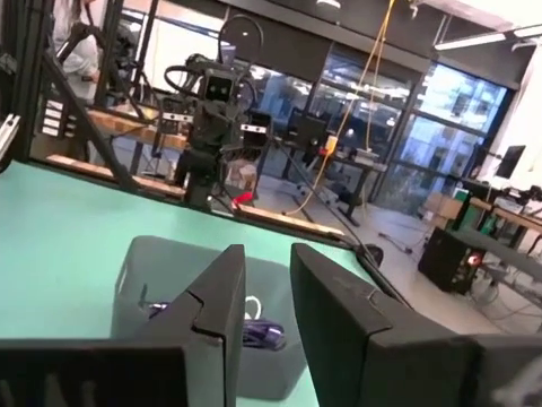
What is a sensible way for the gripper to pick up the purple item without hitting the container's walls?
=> Lower straight down, then close gently
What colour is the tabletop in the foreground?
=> Pale green
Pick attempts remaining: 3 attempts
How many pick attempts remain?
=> There are 3 attempts remaining.
From where this photo was taken, how far away is the tray at 158,287?
=> 0.42 m.
The tray at 158,287 to the surface at 398,253, how far?
=> 3.81 m.
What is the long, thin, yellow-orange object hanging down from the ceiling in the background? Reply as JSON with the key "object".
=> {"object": "cable"}
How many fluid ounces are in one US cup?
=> 8 fluid ounces
distance from camera to the surface at 521,126?
=> 4.36 m.
